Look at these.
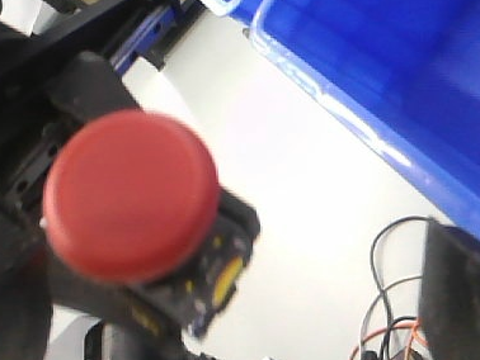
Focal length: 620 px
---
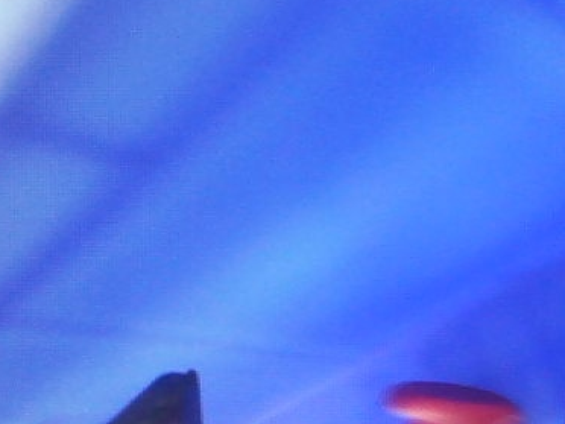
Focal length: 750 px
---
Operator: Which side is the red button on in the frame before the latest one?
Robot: left
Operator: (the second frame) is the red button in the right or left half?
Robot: right
